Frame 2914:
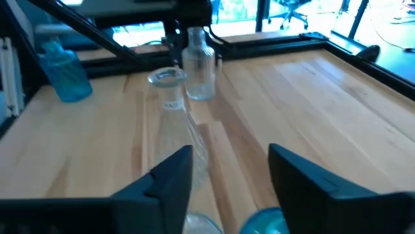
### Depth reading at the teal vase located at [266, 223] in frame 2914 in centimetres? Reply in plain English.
The camera is separated from the teal vase located at [266, 223] in frame 2914 by 14.8 cm.

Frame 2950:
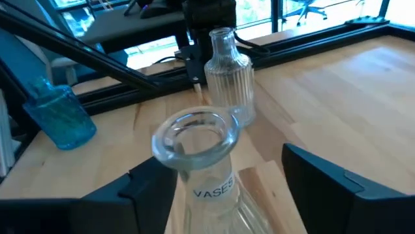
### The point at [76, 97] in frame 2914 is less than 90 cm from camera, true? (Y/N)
Y.

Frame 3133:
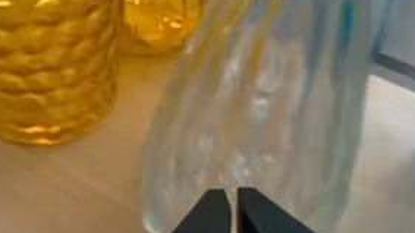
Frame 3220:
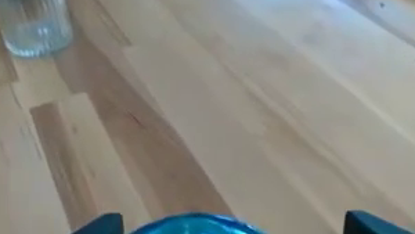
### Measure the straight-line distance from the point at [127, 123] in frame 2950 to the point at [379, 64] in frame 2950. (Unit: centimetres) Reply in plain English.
From the point at [127, 123] in frame 2950 to the point at [379, 64] in frame 2950 it is 44.5 cm.

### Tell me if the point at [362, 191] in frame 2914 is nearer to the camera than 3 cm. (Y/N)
N.

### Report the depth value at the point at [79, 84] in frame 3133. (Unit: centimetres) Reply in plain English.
Measured from the camera, the point at [79, 84] in frame 3133 is 17.3 cm away.

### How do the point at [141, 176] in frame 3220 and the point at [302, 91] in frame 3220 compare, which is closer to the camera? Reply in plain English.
Between the point at [141, 176] in frame 3220 and the point at [302, 91] in frame 3220, the one more in the foreground is the point at [141, 176] in frame 3220.

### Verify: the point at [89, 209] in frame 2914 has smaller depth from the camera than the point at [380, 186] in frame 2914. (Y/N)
Y.

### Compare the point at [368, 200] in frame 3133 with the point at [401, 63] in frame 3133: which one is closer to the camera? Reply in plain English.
Between the point at [368, 200] in frame 3133 and the point at [401, 63] in frame 3133, the lens is nearest to the point at [368, 200] in frame 3133.

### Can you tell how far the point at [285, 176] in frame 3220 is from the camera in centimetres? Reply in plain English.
The point at [285, 176] in frame 3220 lies at roughly 27.9 cm from the camera.

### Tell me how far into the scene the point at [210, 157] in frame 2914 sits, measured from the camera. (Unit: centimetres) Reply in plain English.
The range from the camera to the point at [210, 157] in frame 2914 is 30.3 cm.

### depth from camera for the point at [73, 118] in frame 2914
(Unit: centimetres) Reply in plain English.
Along the camera's viewing axis, the point at [73, 118] in frame 2914 is 38.0 cm out.

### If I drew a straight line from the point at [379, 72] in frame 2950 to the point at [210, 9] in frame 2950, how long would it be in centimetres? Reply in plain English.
The point at [210, 9] in frame 2950 lies at a distance from the point at [379, 72] in frame 2950 of about 29.5 cm.

